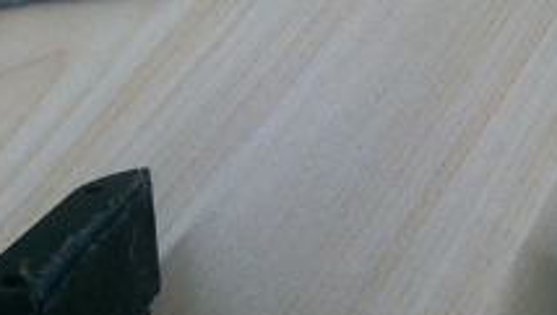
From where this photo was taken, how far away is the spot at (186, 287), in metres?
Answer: 0.105 meters
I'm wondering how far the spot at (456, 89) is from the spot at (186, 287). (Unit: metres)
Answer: 0.070 meters
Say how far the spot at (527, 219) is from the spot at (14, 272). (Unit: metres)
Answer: 0.088 meters
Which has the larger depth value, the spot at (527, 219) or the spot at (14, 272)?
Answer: the spot at (527, 219)
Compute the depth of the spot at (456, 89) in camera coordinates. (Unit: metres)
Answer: 0.121 meters
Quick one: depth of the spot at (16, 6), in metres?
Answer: 0.142 meters
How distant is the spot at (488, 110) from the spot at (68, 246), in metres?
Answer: 0.088 meters
